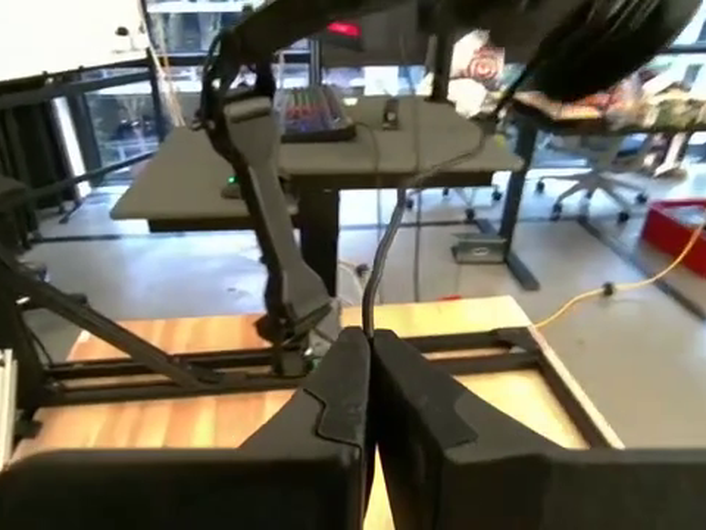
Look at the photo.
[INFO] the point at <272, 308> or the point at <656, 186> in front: The point at <272, 308>
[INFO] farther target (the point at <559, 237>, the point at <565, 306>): The point at <559, 237>
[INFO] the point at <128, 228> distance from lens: 8.9 feet
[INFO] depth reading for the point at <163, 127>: 9.7 feet
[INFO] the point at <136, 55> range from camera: 8.7 feet
